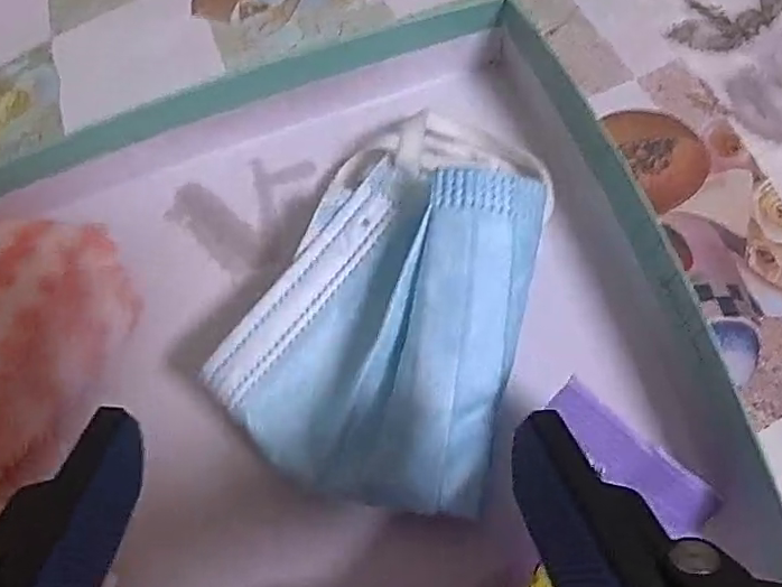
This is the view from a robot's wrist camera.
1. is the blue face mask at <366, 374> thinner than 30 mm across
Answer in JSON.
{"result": false}
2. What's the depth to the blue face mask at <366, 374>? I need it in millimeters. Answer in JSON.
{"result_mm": 166}
